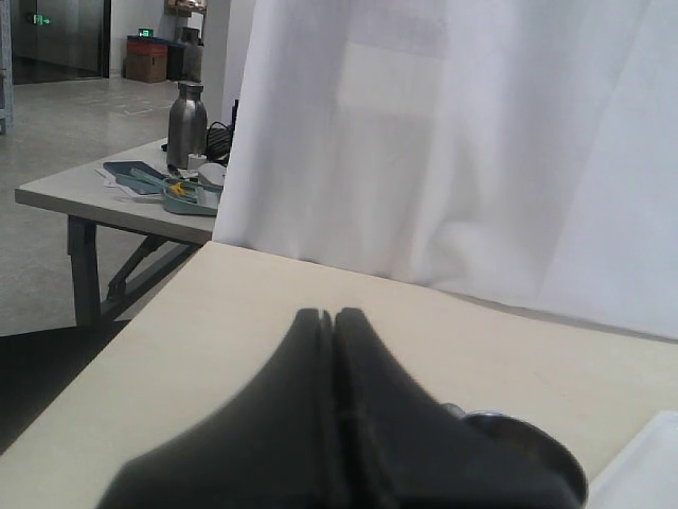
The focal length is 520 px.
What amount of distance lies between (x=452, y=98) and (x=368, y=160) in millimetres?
133

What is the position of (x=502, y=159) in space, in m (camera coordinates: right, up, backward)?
(0.205, 0.088, -0.647)

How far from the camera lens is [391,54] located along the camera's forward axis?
0.659 m

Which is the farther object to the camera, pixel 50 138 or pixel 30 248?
pixel 50 138

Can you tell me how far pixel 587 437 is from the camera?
47.8 centimetres

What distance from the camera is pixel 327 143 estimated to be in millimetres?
705

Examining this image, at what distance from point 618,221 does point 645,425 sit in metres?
0.247

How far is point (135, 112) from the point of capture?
14.244 feet

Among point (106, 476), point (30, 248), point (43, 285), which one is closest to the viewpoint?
point (106, 476)

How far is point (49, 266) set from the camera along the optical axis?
1.986 m

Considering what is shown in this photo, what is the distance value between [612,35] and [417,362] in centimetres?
43.4

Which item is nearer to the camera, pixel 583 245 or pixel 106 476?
pixel 106 476

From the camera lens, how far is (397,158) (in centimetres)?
68.5

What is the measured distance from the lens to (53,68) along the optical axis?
4.617 meters

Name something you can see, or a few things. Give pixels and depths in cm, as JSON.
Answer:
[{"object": "steel bottle", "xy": [185, 125], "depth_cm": 114.9}, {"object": "tray", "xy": [648, 467], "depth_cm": 44.8}]

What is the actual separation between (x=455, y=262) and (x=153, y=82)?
16.784 feet

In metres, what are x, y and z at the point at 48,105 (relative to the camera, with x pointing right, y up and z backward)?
(-2.241, 0.972, -4.096)

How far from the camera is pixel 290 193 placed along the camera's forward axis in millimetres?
736
